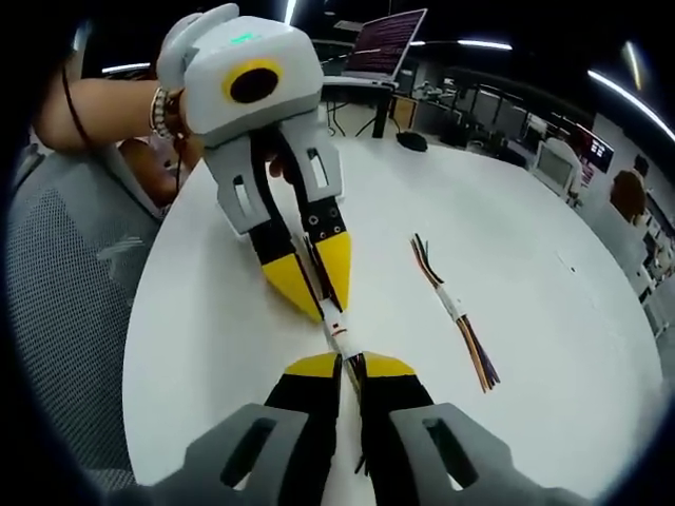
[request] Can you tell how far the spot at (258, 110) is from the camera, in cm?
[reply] 9.2 cm
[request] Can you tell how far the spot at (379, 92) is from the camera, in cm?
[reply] 41.5 cm
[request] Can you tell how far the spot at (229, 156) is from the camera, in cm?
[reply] 11.3 cm
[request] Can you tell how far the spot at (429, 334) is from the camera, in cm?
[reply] 15.2 cm
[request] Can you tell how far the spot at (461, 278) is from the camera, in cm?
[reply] 19.5 cm
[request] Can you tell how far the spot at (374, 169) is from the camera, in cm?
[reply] 35.3 cm
